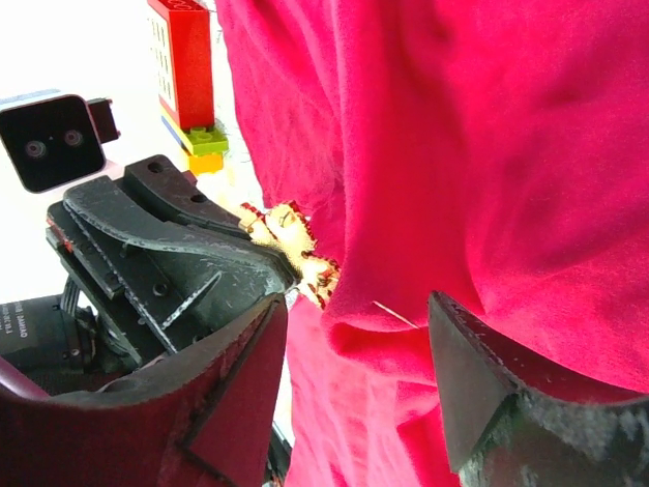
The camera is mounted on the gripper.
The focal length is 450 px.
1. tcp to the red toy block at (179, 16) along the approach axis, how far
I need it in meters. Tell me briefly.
Approx. 0.27 m.
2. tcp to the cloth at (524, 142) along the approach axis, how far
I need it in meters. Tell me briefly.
Approx. 0.04 m.
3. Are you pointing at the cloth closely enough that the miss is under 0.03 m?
No.
